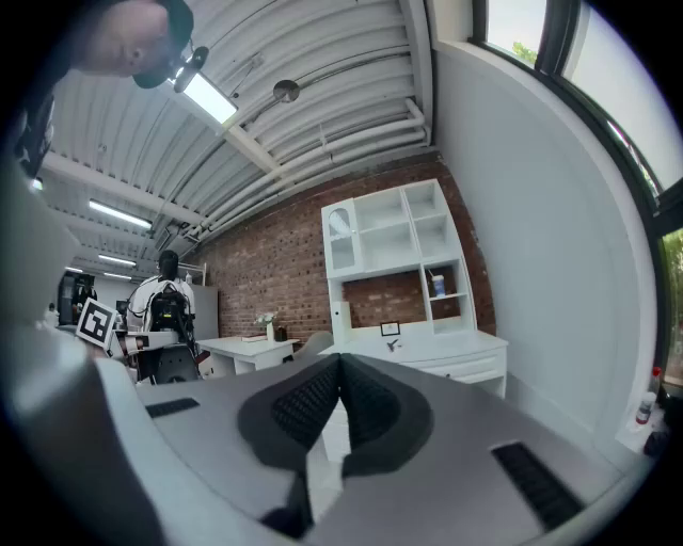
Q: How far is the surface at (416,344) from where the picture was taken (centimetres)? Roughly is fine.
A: about 86 centimetres
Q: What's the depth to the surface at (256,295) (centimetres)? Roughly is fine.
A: about 191 centimetres
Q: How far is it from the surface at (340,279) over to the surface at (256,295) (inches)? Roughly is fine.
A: about 49 inches
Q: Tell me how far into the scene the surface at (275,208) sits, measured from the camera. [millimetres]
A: about 2066 millimetres
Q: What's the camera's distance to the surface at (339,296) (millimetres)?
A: about 1400 millimetres
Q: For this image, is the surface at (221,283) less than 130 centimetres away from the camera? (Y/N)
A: N
